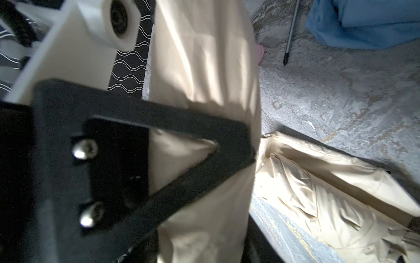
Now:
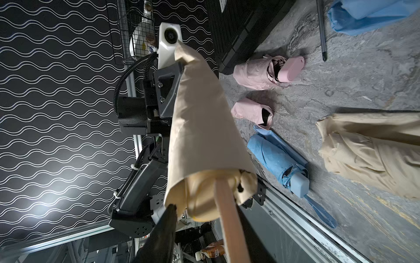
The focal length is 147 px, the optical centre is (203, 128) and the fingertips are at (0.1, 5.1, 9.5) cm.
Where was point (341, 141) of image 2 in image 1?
[282, 172]
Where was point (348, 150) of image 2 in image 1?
[287, 184]
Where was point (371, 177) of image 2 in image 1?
[299, 217]
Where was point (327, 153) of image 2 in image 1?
[263, 179]
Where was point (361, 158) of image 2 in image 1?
[297, 198]
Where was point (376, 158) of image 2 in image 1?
[312, 202]
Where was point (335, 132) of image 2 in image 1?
[275, 155]
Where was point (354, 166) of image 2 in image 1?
[287, 202]
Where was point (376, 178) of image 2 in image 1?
[303, 220]
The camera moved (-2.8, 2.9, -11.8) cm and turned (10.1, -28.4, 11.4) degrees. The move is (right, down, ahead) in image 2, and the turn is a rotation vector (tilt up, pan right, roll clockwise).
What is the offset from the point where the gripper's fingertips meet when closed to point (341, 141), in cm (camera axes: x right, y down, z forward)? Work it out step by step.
Same point in image 1: (282, 172)
Lens distortion: small
With the camera's turn undone = (282, 172) rotated by (-10.1, 28.4, -11.4) degrees = (465, 203)
Parallax in x = 465 - 341 = 124 px
Pixels from centre = 465 - 203 = 262 px
Depth = (focal length * move right - pixels from centre * move ahead) / parallax = (147 * (-2.8) - 262 * (-11.8)) / 124 = (-411.6 - (-3091.6)) / 124 = 2680 / 124 = 21.6 cm
Right of the camera ≈ 20.4 cm
Down from the camera ≈ 1.8 cm
From the fingertips = (right, down, depth) - fingertips = (20.4, 1.8, 21.6) - (0.1, 5.1, 9.5) = (20.3, -3.3, 12.1) cm
Between the fingers? no
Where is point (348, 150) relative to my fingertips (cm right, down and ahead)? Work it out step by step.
Same point in image 1: (287, 184)
Lens distortion: small
With the camera's turn undone = (287, 184) rotated by (-10.1, 28.4, -11.4) degrees = (493, 227)
Parallax in x = 493 - 348 = 145 px
Pixels from centre = 493 - 203 = 290 px
Depth = (focal length * move right - pixels from centre * move ahead) / parallax = (147 * (-2.8) - 290 * (-11.8)) / 145 = (-411.6 - (-3422)) / 145 = 3010.4 / 145 = 20.8 cm
Right of the camera ≈ 20.6 cm
Down from the camera ≈ 2.8 cm
From the fingertips = (right, down, depth) - fingertips = (20.6, 2.8, 20.8) - (0.1, 5.1, 9.5) = (20.5, -2.3, 11.3) cm
Between the fingers? no
